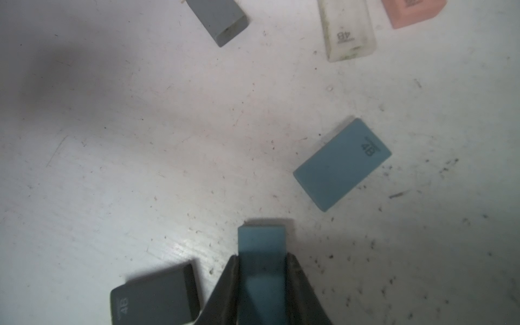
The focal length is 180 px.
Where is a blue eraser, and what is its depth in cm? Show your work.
Location: (331, 173)
Opposite edges: (307, 193), (375, 135)
Size in the image = √((375 - 307)² + (193 - 135)²) = 89 px
Real size ≈ 4.5 cm
Distance = focal length × real size / size in the image = 180 × 4.5 / 89 = 9.1 cm
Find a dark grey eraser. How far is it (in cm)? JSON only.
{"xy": [223, 18], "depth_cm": 11.9}
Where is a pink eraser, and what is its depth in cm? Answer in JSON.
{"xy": [407, 12], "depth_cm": 10.3}
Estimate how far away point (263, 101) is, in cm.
11.5
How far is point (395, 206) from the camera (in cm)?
9.6
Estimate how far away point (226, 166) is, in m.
0.11
